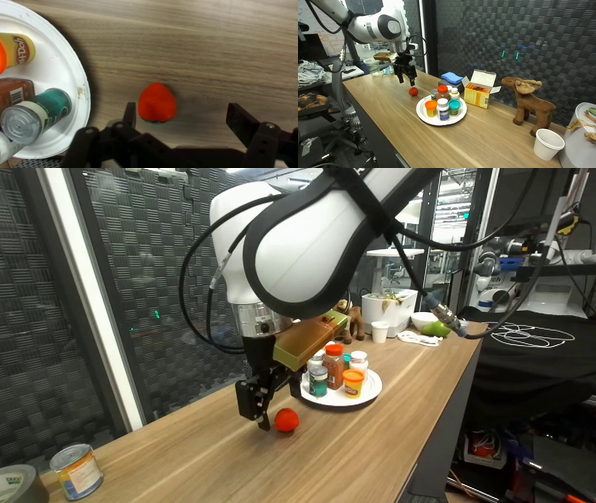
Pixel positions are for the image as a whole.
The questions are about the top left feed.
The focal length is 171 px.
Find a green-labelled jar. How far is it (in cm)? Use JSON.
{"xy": [53, 104], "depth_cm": 21.2}
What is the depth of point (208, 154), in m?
0.090
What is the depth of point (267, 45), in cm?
19.4
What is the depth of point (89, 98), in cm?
21.8
